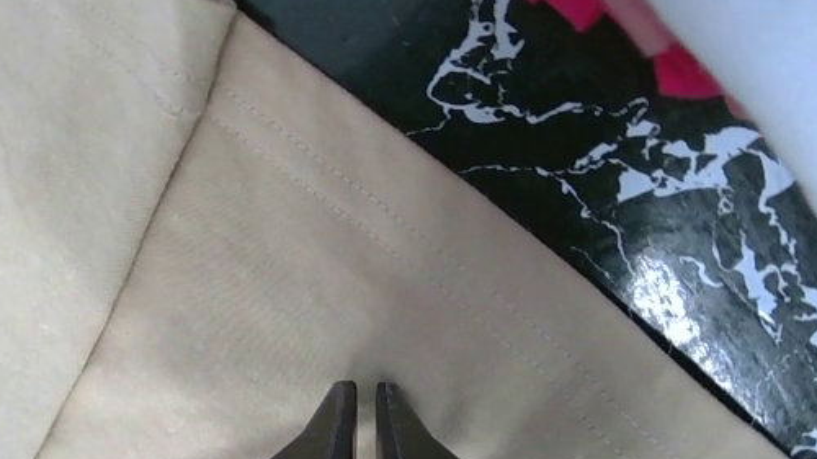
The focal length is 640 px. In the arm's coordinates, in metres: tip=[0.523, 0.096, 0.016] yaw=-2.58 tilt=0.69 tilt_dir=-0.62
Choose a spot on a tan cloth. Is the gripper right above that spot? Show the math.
Tan cloth: at (128, 232)
Where the gripper would land: (365, 400)
Error right in the image ≈ -0.056 m
Error up in the image ≈ 0.038 m
Image right, in the arm's axes = (cos(yaw), sin(yaw)) = (cos(-2.58), sin(-2.58)) = (-0.846, -0.533)
Image up, in the arm's axes = (-sin(yaw), cos(yaw)) = (0.533, -0.846)
Move = error right × image right + error up × image up = -0.056 × (-0.846, -0.533) + 0.038 × (0.533, -0.846) = (0.068, -0.002) m
Goal = tip + move = (0.523, 0.096) + (0.068, -0.002) = (0.591, 0.094) m
Length of the move = √(0.068² + (-0.002)²) = 0.068 m
Lined up (within 0.02 m)? 0.068 ≥ 0.02, so no
